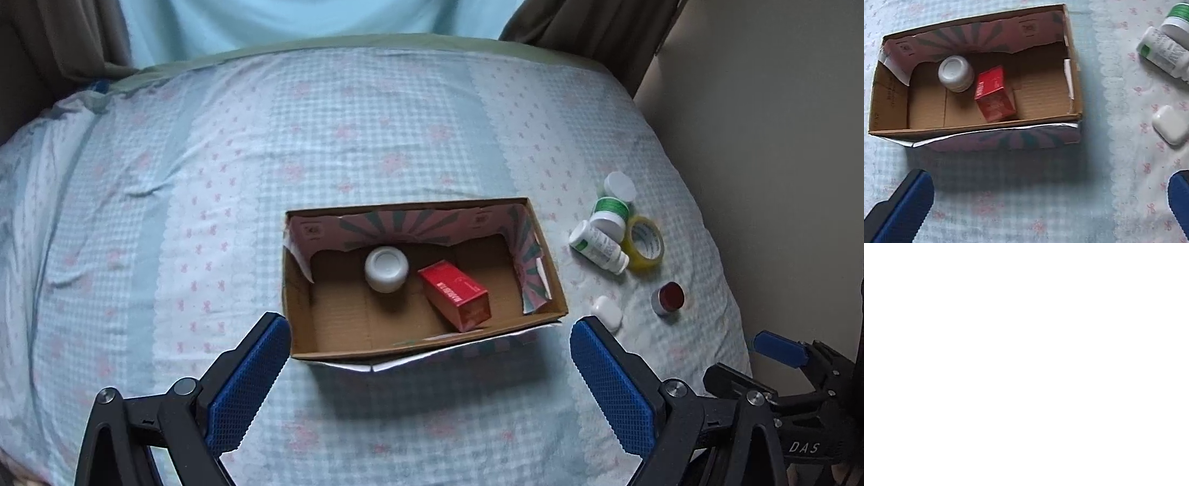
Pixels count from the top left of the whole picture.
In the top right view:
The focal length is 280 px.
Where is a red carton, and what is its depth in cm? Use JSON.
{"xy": [995, 93], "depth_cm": 34.9}
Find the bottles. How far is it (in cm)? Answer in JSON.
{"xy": [1171, 53], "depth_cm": 38.9}
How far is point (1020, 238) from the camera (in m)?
0.364
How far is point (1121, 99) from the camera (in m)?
0.424
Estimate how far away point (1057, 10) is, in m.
0.386
